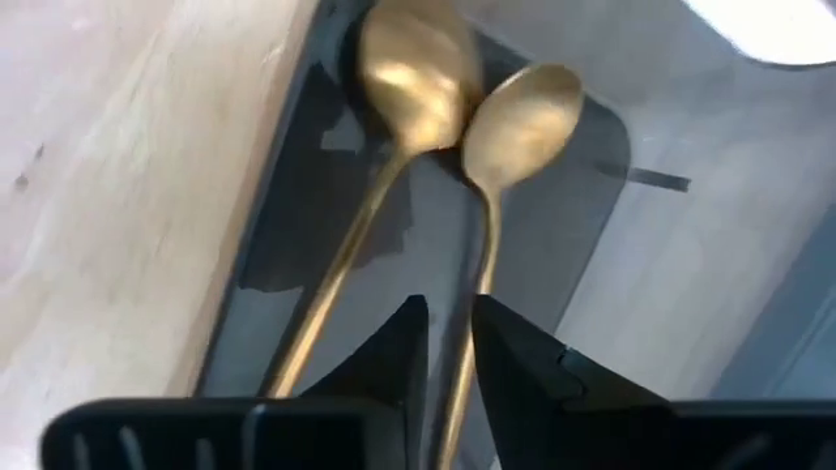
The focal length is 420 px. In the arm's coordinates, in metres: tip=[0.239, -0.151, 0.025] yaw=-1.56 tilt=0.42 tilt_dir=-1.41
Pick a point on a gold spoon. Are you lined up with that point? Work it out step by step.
Gold spoon: at (520, 129)
Spot straight below the gripper: (400, 261)
Gap right in the image ≈ 0.030 m
Gap up in the image ≈ 0.044 m
Image right, in the arm's axes = (cos(yaw), sin(yaw)) = (cos(-1.56), sin(-1.56)) = (0.011, -1.000)
Image up, in the arm's axes = (-sin(yaw), cos(yaw)) = (1.000, 0.011)
Move = gap right · image right + gap up · image up = 0.030 · (0.011, -1.000) + 0.044 · (1.000, 0.011) = (0.044, -0.030) m
Target = tip + move = (0.239, -0.151) + (0.044, -0.030) = (0.283, -0.181) m
Distance to move = √(0.044² + (-0.030)²) = 0.053 m
Lined up (within 0.02 m)? 0.053 ≥ 0.02, so no
